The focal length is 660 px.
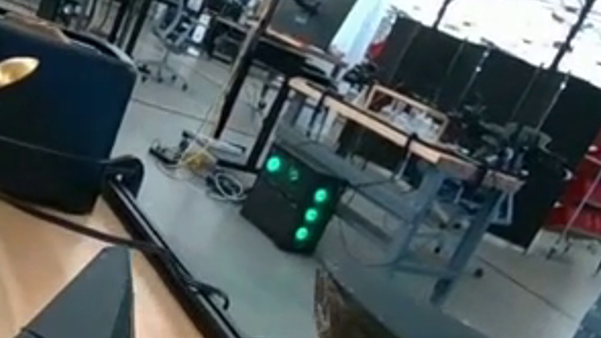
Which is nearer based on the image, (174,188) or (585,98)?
(174,188)

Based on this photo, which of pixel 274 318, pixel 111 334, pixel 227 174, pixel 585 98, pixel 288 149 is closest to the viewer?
pixel 111 334

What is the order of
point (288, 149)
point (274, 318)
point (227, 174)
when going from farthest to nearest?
point (227, 174) → point (288, 149) → point (274, 318)

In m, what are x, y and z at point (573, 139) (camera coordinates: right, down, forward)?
(1.879, -0.202, 5.100)

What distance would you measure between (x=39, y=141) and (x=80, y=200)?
0.075 meters

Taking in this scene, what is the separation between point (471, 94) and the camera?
15.014ft

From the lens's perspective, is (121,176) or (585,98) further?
(585,98)

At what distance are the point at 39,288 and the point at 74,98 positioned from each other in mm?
197

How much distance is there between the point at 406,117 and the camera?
373.5 cm

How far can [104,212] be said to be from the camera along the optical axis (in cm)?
68.2

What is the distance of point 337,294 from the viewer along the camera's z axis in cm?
9.7

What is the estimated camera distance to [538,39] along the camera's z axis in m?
4.878

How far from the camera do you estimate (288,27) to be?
441.3 cm

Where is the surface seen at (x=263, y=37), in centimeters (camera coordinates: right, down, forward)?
(-25.4, -84.4, 431.7)

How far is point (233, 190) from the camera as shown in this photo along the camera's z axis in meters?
4.245

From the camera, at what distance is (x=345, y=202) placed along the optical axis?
4.091 metres

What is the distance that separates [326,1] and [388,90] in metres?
0.877

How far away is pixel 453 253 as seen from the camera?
3.970 m

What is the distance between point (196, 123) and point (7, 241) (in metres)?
4.416

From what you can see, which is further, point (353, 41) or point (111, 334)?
point (353, 41)

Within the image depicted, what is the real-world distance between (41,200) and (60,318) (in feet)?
1.921

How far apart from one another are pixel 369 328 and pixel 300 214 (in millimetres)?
3614

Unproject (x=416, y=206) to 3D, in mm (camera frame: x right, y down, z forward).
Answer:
(574, 198, 3580)
